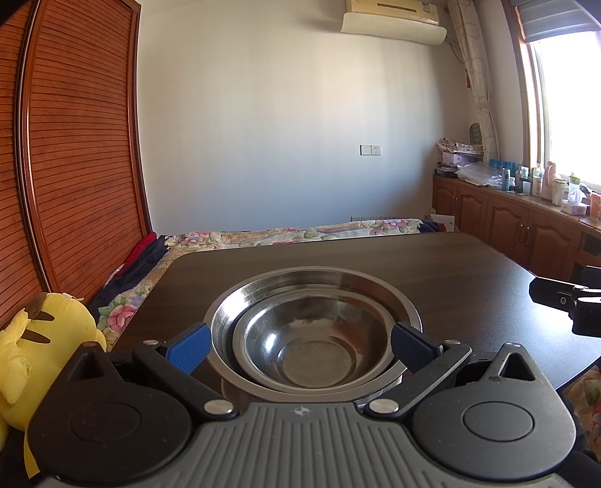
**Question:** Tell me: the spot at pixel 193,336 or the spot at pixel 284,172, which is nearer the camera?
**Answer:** spot at pixel 193,336

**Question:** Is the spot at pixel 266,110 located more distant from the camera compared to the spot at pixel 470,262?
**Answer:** Yes

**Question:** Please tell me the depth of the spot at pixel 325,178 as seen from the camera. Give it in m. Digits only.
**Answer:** 2.05

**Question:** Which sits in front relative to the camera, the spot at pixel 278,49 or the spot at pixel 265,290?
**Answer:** spot at pixel 265,290

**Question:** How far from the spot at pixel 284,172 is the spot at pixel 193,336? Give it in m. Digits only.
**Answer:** 2.02

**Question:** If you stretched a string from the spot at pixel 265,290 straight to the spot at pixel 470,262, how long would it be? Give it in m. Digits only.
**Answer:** 0.37

